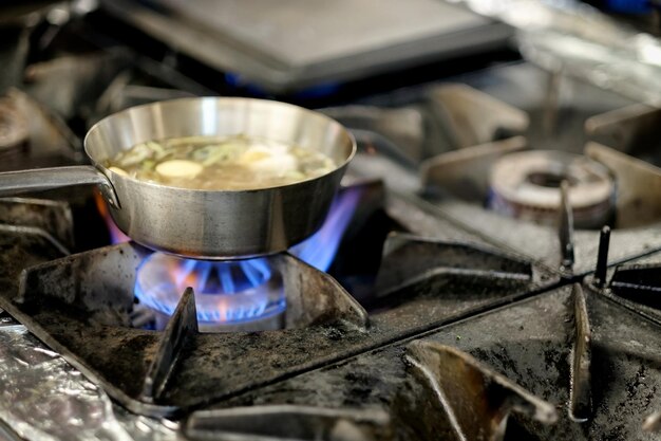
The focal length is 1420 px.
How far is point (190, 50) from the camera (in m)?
1.353
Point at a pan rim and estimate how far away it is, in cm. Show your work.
Position in the image: (218, 191)
Edge pixels: (85, 147), (355, 143)
Apparent span = √((355 - 85)² + (147 - 143)²) = 270 px
Real span ≈ 18.3 cm
Distance = focal length × real span / apparent span = 1420 × 18.3 / 270 = 96.2 cm
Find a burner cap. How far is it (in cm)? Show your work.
Position in the image: (543, 184)
Edge pixels: (491, 181), (614, 195)
Apparent span = √((614 - 491)² + (195 - 181)²) = 124 px
Real span ≈ 10.4 cm
Distance = focal length × real span / apparent span = 1420 × 10.4 / 124 = 119.1 cm
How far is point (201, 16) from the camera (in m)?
1.405
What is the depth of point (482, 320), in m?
0.982
